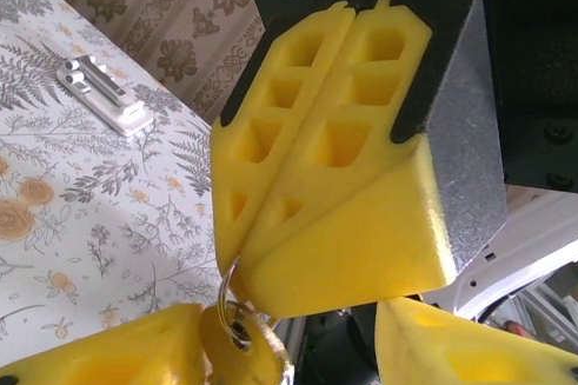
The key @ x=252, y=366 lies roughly 14 mm from the fingertips.
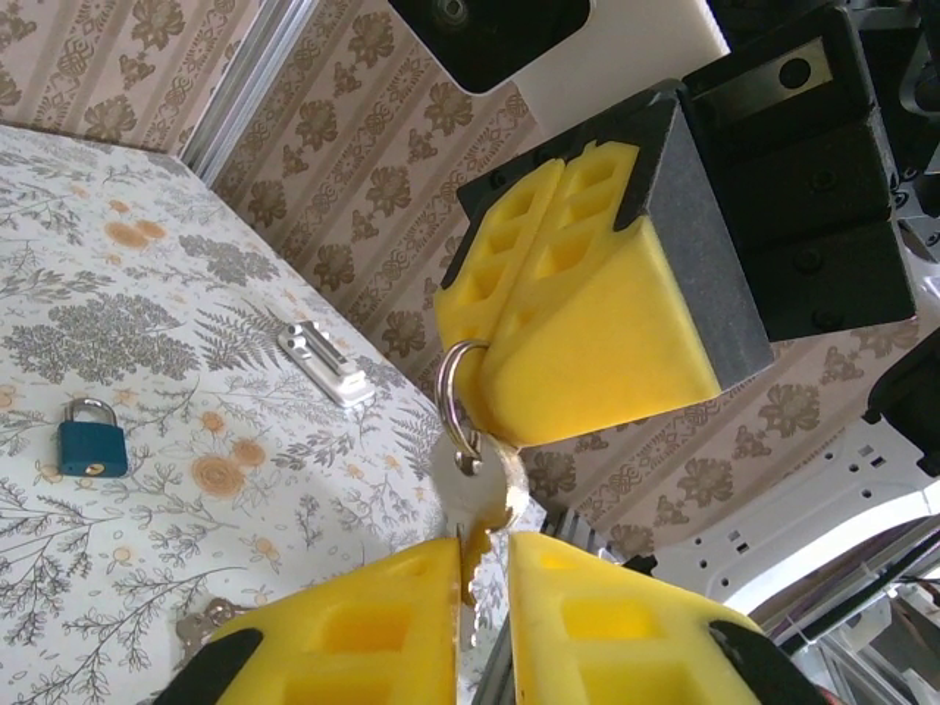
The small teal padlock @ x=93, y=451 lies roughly 363 mm from the fingertips.
